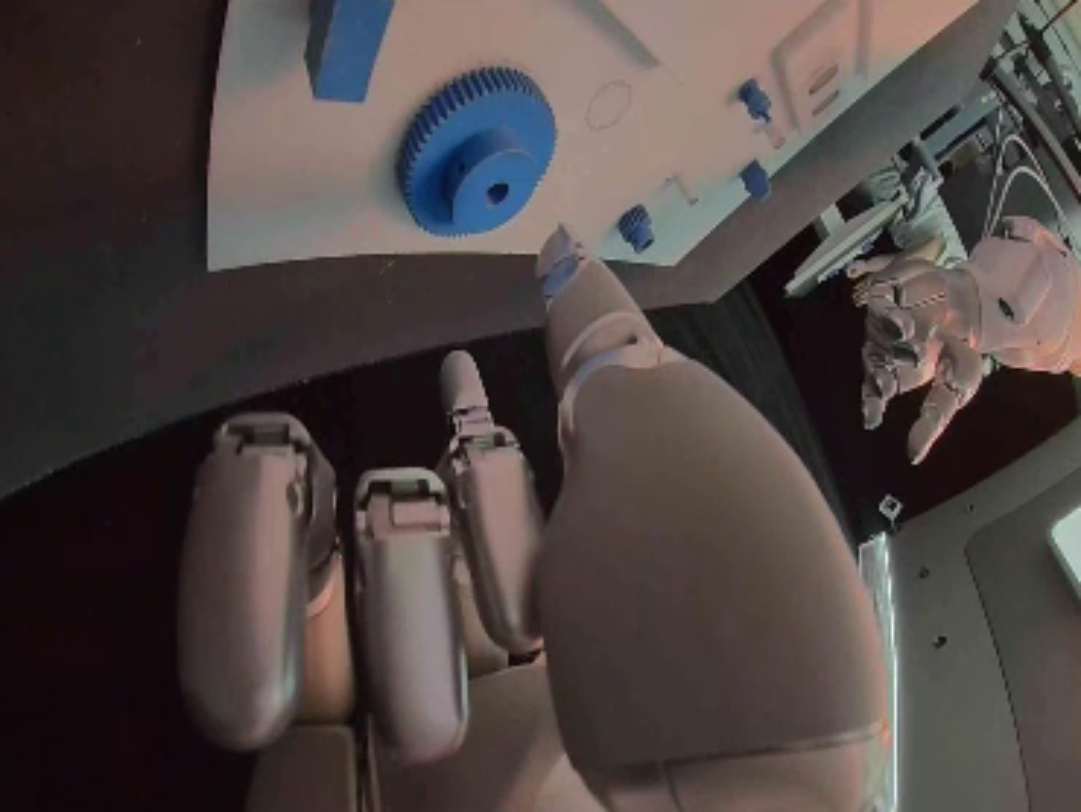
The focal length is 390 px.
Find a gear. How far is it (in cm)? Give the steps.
Position in the image: (477, 150)
Endpoints: (413, 216), (539, 90)
Span in the image = √((539 - 413)² + (216 - 90)²) = 178 px
Real span ≈ 5.6 cm
Depth = focal length × real span / span in the image = 390 × 5.6 / 178 = 12.3 cm
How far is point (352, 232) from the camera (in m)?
0.13
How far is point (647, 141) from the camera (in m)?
0.18
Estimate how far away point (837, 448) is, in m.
2.28
